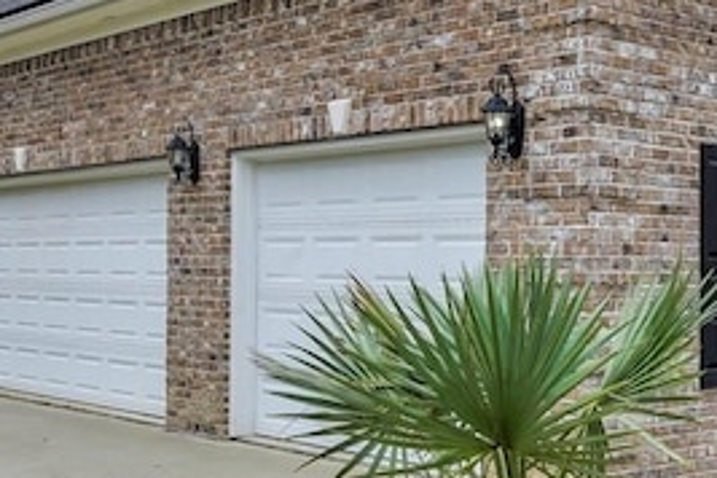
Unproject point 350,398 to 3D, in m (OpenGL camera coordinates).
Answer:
(-0.04, -0.63, -4.34)

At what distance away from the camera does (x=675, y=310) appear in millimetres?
4639

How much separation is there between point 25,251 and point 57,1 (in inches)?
108

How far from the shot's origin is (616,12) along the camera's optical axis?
20.4 ft

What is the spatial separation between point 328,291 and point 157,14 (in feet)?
9.18

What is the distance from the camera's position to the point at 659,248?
255 inches

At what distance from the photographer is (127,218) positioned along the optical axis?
30.8 feet

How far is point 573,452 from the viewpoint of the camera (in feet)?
14.1

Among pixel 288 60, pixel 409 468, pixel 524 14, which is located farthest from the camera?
pixel 288 60

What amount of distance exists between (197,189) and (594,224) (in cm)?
345

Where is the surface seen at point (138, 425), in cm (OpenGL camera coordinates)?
(-184, -156, -896)

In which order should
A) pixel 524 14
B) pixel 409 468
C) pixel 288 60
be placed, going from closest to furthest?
pixel 409 468
pixel 524 14
pixel 288 60

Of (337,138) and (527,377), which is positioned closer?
(527,377)

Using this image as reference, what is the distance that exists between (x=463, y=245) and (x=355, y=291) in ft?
7.02

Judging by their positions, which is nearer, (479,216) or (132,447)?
(479,216)

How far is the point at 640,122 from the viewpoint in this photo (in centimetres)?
639

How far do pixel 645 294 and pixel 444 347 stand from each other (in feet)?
4.34

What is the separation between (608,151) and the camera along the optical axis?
6.16 m

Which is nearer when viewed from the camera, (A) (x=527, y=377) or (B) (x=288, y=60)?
(A) (x=527, y=377)

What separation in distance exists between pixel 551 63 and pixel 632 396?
7.69 ft

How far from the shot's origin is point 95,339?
976 centimetres

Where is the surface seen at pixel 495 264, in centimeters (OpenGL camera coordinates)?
(77, -15, -643)

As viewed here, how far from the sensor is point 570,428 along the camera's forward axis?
4.22m
